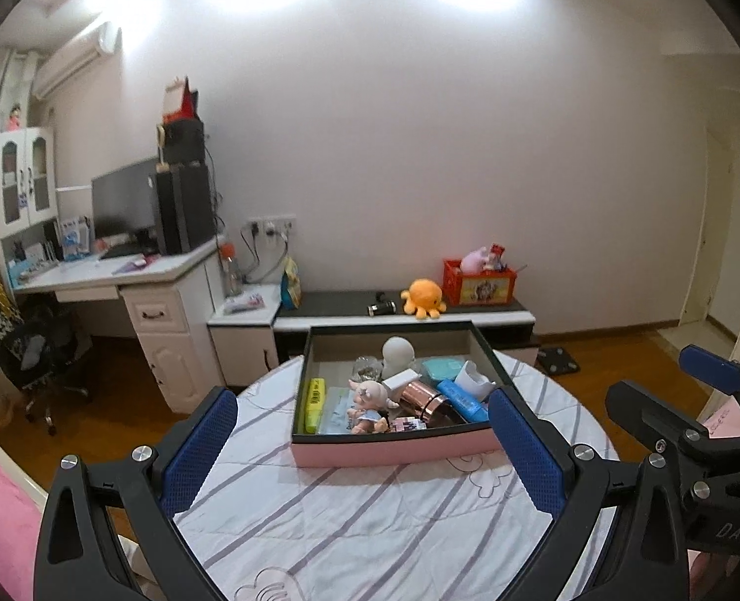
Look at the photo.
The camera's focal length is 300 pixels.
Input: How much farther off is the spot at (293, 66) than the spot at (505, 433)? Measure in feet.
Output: 3.3
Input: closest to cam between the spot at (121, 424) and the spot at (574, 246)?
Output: spot at (121, 424)
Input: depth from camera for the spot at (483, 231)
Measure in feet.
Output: 4.8
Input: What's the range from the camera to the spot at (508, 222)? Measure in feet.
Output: 4.8
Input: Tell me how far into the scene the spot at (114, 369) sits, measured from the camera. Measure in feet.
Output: 4.7
